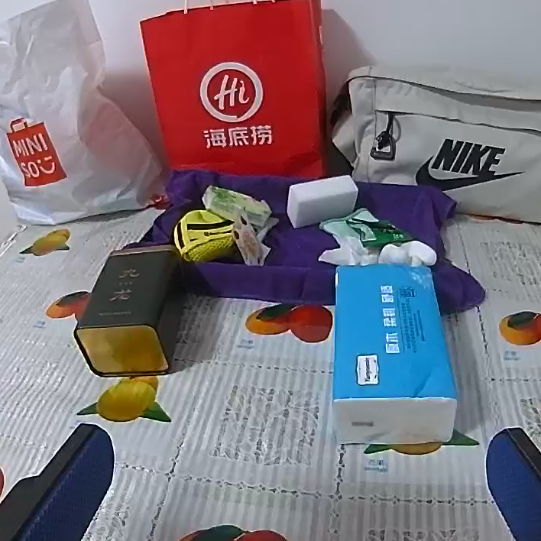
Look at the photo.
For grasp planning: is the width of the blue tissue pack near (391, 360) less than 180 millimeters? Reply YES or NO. YES
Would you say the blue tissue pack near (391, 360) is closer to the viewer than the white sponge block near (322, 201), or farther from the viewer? closer
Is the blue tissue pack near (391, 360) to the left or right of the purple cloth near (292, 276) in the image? right
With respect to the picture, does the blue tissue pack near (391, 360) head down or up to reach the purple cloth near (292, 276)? up
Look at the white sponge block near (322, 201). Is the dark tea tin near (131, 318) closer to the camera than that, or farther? closer
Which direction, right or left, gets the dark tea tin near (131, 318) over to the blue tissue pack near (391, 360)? right
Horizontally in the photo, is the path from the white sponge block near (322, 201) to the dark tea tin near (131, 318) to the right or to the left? left
